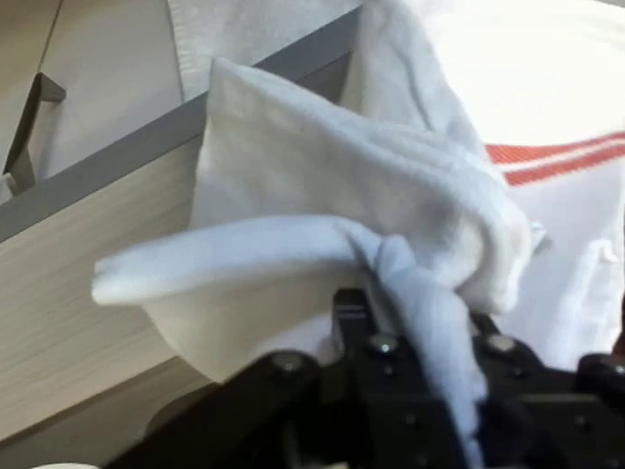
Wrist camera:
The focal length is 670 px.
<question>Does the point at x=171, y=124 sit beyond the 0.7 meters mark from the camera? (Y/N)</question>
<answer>N</answer>
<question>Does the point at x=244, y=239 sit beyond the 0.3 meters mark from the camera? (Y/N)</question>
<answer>N</answer>
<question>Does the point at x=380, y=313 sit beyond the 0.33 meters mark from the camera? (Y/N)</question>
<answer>N</answer>
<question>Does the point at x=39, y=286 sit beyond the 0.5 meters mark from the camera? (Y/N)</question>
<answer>N</answer>
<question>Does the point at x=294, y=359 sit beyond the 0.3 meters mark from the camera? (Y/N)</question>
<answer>N</answer>
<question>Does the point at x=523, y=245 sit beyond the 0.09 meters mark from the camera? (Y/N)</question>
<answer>Y</answer>
